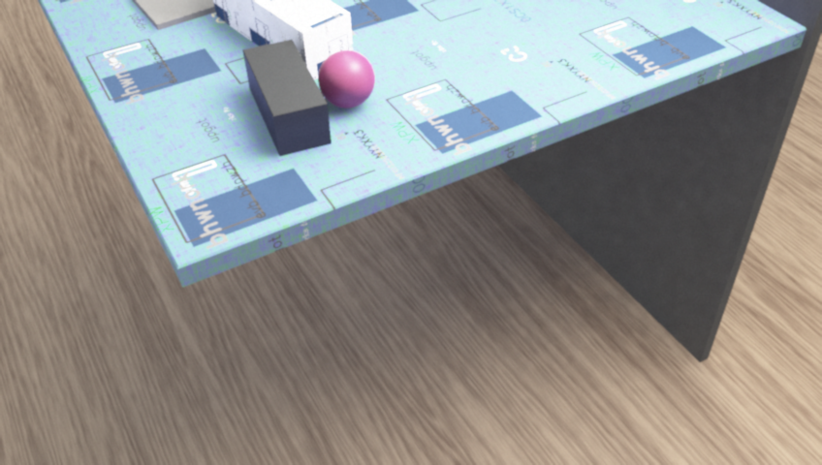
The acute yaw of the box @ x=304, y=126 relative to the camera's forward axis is 20°.
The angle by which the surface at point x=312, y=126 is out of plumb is 0°.
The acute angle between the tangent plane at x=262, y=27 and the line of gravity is 0°.
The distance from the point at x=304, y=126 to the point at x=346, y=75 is 8.2 centimetres.
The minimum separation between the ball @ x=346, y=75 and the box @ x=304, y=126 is 0.9 centimetres.
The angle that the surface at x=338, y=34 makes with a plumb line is 0°.
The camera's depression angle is 44°.
